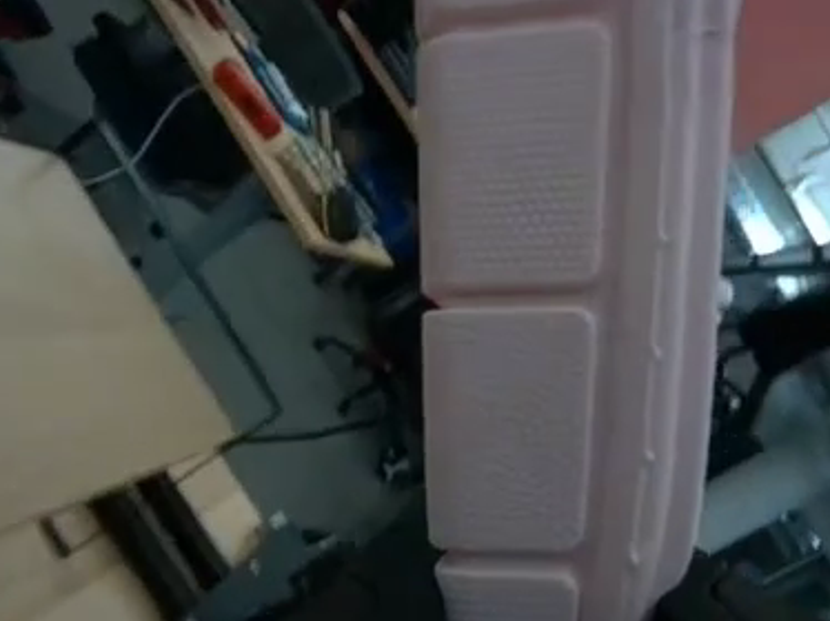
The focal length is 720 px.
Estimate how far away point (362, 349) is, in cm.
386.9
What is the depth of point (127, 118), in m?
2.239
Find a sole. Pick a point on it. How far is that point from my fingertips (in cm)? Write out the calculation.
Where the fingertips would meet: at (514, 522), depth: about 11.0 cm
Sole: at (573, 80), depth: about 6.5 cm
Forward = object depth - fingertip depth = 6.5 - 11.0 = -4.5 cm
Right of the fingertips: about 0.1 cm
Down from the fingertips: about -4.8 cm
Total distance = sqrt(forward^2 + right^2 + down^2) = sqrt((-4.5)^2 + 0.1^2 + (-4.8)^2) = 6.6 cm
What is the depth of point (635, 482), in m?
0.070
